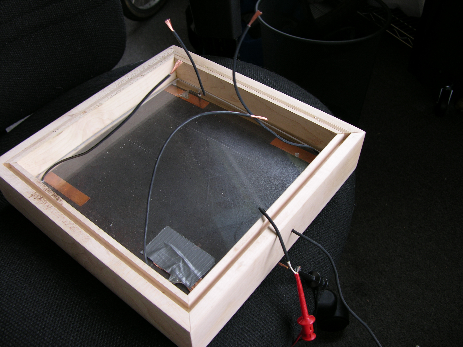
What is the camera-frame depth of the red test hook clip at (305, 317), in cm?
39.5
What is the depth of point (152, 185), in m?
0.45
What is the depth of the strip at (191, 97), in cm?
60.7
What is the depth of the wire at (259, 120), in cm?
49.1
